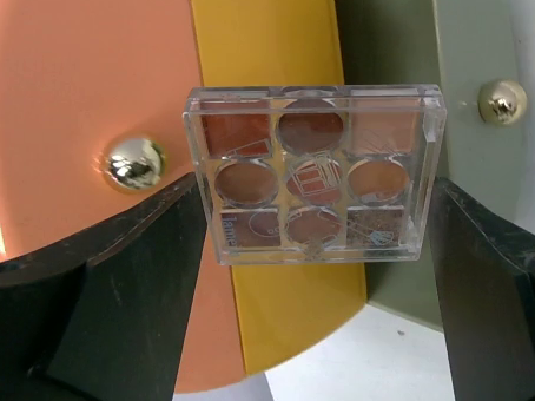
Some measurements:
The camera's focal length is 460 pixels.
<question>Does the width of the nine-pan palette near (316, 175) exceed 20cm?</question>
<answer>No.</answer>
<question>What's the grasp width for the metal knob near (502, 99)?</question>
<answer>About 2.3cm.</answer>
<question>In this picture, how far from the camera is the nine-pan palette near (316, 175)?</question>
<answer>About 13.6cm.</answer>
